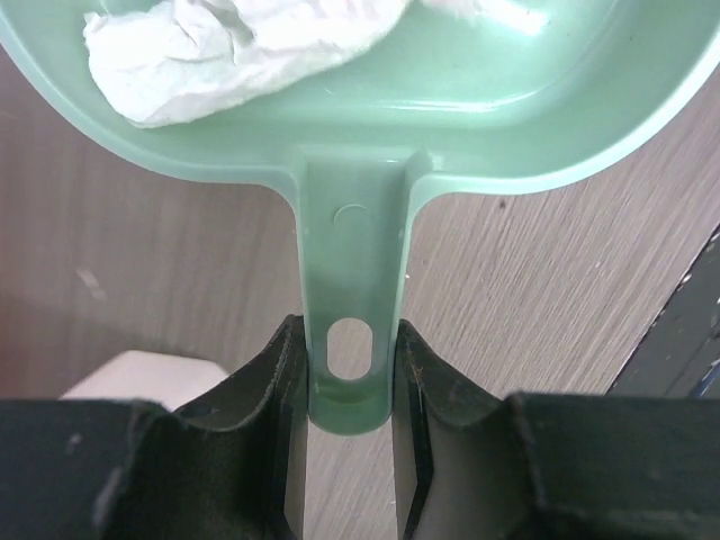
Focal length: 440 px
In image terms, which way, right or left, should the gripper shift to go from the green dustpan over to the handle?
Left
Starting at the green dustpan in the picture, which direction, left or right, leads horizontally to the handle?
Left
